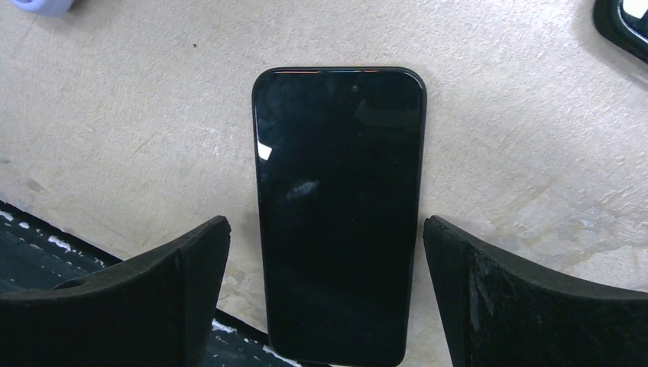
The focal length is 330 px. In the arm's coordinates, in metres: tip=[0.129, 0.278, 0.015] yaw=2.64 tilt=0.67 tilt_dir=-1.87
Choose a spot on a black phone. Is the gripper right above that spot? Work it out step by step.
Black phone: at (341, 115)
Where the gripper would land: (326, 222)
Error right in the picture ~ 0.007 m
Error up in the picture ~ 0.047 m
Picture right, in the arm's axes = (cos(yaw), sin(yaw)) = (cos(2.64), sin(2.64)) = (-0.877, 0.481)
Picture up, in the arm's axes = (-sin(yaw), cos(yaw)) = (-0.481, -0.877)
Move = error right * picture right + error up * picture up = 0.007 * (-0.877, 0.481) + 0.047 * (-0.481, -0.877) = (-0.029, -0.038) m
Goal = tip + move = (0.129, 0.278) + (-0.029, -0.038) = (0.100, 0.240) m
Distance to move = sqrt((-0.029)**2 + (-0.038)**2) = 0.048 m
Lined up (within 0.02 m)? 0.048 >= 0.02, so no
